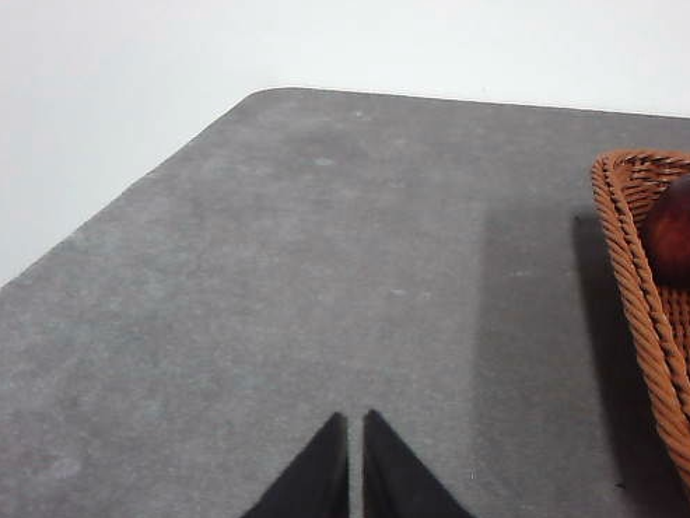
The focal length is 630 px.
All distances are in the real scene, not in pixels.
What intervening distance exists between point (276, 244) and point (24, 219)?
59.8cm

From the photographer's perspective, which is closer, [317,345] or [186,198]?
[317,345]

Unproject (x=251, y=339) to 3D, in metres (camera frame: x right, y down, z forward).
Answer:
(-0.049, 0.042, 0.332)

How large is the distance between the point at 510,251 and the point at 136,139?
557 millimetres

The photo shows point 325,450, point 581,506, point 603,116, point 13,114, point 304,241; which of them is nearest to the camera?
point 325,450

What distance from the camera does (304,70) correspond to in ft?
2.391

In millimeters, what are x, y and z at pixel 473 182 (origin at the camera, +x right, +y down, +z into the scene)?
(104, -62, 514)

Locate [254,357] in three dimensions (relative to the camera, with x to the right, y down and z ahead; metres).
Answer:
(-0.046, 0.050, 0.319)

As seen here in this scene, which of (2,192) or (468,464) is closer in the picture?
(468,464)

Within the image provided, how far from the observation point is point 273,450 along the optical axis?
0.267 meters

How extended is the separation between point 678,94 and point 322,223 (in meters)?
0.455

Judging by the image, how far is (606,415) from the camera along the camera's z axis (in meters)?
0.288

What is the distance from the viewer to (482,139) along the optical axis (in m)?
0.616

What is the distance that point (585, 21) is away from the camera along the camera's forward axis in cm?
65.5

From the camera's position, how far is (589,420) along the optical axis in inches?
11.19

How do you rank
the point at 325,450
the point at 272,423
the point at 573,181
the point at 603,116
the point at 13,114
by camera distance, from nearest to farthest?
the point at 325,450
the point at 272,423
the point at 573,181
the point at 603,116
the point at 13,114

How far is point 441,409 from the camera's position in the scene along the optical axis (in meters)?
0.290

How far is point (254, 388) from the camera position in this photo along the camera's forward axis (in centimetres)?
30.0

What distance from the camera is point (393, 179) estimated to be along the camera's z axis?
1.696 feet

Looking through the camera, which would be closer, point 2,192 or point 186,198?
point 186,198

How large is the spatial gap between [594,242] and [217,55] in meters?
0.498

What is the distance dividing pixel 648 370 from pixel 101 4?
0.724 meters

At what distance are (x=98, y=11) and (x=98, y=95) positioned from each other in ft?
0.317
